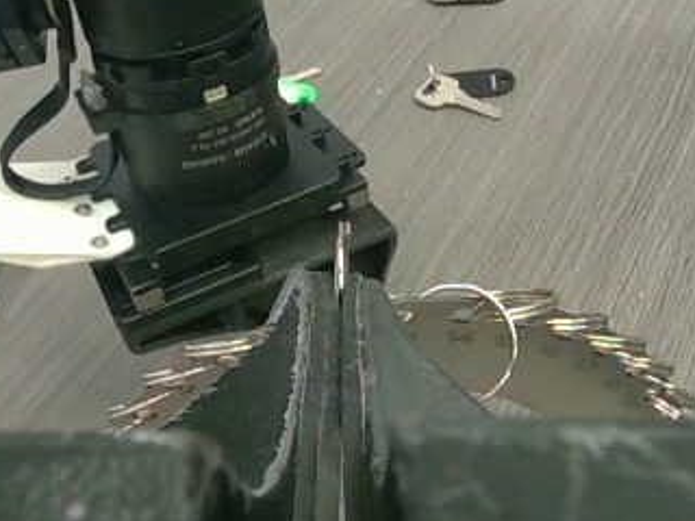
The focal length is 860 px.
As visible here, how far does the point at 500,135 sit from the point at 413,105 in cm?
5.8

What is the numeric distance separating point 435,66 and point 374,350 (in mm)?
416

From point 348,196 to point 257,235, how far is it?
0.04 meters

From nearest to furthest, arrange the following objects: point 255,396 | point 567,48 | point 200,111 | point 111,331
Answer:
point 255,396, point 200,111, point 111,331, point 567,48

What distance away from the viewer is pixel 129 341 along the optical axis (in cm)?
27.4

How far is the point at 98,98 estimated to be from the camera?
0.26m

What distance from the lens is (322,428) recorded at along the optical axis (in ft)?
0.28

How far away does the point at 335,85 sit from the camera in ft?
1.65

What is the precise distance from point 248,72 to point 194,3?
0.096ft

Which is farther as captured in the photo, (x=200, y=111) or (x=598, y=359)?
(x=200, y=111)

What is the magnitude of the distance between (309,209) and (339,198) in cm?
1.2

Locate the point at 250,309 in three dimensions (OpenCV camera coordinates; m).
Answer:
(-0.032, 0.016, 0.285)

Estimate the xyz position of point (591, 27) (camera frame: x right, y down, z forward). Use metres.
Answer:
(0.147, -0.140, 0.501)

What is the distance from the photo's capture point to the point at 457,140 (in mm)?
452

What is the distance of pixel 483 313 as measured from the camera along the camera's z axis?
16.0 cm

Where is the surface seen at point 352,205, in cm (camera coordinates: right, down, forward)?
(0.2, -1.9, 29.1)

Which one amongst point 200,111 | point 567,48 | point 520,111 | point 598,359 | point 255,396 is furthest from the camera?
point 567,48

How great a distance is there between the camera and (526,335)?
0.535ft

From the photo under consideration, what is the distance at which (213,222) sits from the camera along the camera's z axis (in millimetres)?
266

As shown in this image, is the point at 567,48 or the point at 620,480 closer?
the point at 620,480

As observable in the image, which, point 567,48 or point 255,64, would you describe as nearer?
point 255,64

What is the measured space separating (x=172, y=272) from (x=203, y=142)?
0.140ft

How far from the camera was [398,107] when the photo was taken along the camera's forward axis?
0.48 metres
